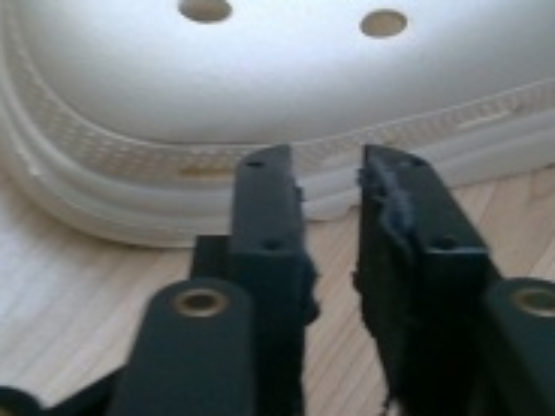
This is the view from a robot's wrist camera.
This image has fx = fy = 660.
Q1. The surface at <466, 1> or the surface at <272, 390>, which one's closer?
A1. surface at <272, 390>

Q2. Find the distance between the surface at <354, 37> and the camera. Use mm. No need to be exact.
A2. 123

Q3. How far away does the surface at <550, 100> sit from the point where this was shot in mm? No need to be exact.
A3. 173

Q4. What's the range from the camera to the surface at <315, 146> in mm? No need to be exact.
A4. 131

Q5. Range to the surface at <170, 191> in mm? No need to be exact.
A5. 131

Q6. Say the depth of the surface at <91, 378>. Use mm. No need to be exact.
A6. 153

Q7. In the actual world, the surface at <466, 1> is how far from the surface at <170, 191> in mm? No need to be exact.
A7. 72

